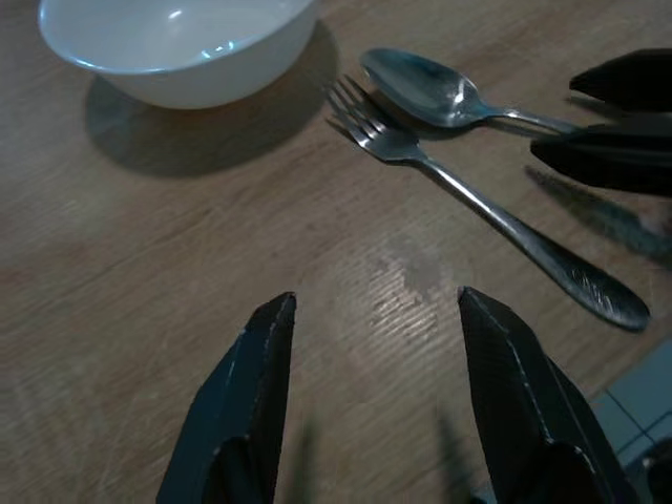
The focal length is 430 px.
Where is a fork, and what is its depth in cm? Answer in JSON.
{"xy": [374, 130], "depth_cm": 20.7}
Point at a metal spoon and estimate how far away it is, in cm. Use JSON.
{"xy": [435, 93], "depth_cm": 20.8}
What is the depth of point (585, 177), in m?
0.17
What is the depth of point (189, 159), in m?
0.22
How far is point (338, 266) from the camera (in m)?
0.18
